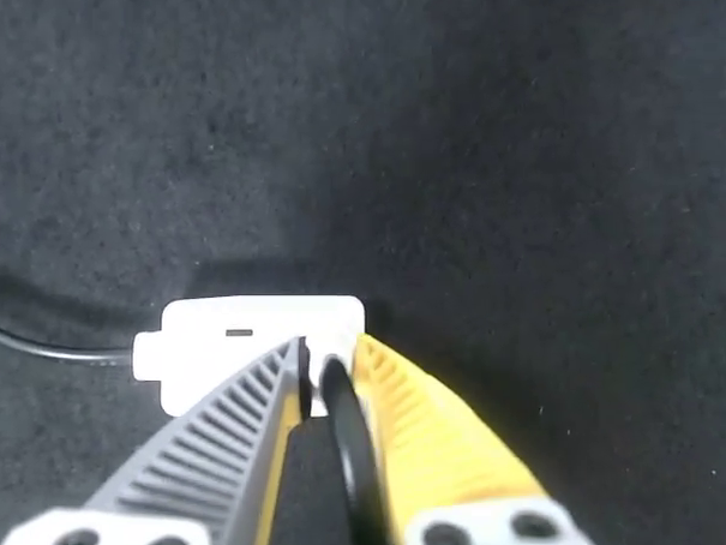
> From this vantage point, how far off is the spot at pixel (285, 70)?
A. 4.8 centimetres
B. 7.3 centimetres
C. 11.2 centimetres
C. 11.2 centimetres
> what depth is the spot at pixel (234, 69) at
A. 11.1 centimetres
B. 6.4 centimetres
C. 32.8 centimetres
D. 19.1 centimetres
A. 11.1 centimetres
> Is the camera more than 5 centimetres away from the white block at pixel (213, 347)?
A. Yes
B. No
A. Yes
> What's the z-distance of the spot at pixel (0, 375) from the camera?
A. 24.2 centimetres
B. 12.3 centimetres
B. 12.3 centimetres
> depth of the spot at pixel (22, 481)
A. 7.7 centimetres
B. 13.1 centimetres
B. 13.1 centimetres
